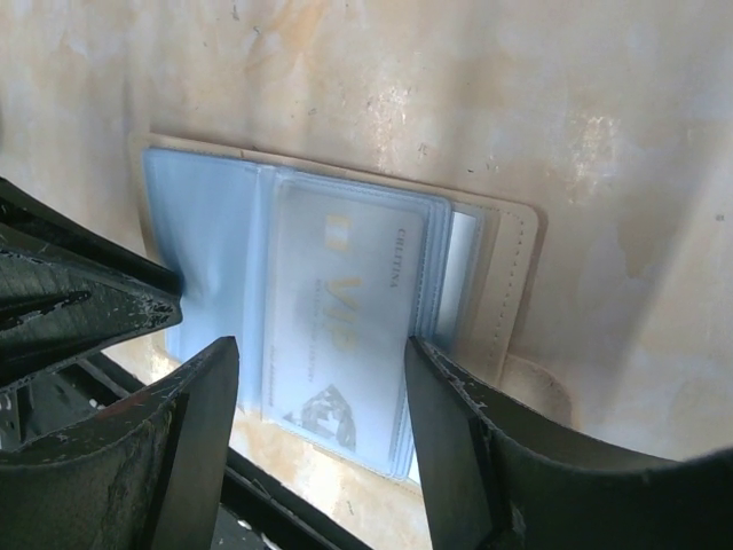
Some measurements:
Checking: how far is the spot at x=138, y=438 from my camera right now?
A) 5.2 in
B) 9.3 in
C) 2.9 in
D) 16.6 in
C
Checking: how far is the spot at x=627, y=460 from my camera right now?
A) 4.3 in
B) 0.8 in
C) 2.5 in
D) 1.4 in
C
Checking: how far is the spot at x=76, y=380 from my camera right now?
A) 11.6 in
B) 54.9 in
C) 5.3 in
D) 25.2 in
A
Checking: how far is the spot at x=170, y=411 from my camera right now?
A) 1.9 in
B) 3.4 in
B
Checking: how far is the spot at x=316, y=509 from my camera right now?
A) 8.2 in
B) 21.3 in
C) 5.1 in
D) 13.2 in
A
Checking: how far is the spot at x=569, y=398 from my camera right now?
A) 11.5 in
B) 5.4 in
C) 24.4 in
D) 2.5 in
B
